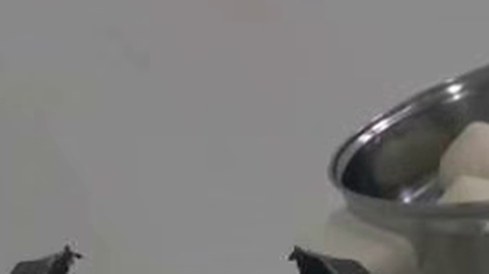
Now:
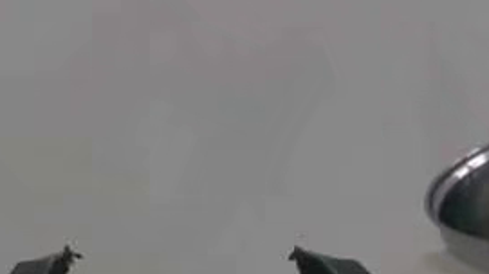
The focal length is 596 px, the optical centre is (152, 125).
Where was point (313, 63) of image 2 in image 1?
[238, 40]
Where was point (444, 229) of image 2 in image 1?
[347, 193]
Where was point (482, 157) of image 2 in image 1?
[384, 123]
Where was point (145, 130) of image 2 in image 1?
[78, 111]
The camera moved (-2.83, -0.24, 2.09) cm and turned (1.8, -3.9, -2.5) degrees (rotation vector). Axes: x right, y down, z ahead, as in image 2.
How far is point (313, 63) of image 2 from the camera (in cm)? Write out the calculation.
Same point in image 1: (238, 40)
Lens distortion: small
Corrected for the turn = (238, 40) rotated by (-1.8, 3.9, 2.5) degrees = (283, 63)
Parallax in x = 283 − 313 = -30 px
Pixels from centre = 283 − 152 = 131 px
Depth = (focal length × move right − pixels from centre × move ahead) ÷ parallax = (596 × (-2.83) − 131 × 2.09) ÷ (-30) = (-1686.68 − 273.79) ÷ (-30) = -1960.47 ÷ (-30) = 65.3 cm
